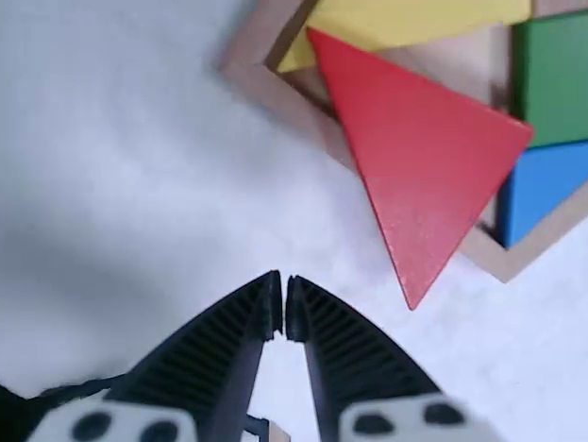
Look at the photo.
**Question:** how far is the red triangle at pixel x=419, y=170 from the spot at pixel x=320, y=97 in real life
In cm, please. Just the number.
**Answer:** 3.8

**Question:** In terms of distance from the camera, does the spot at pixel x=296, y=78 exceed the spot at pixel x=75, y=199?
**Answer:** nope

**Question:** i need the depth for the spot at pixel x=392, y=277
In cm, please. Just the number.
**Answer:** 16.0

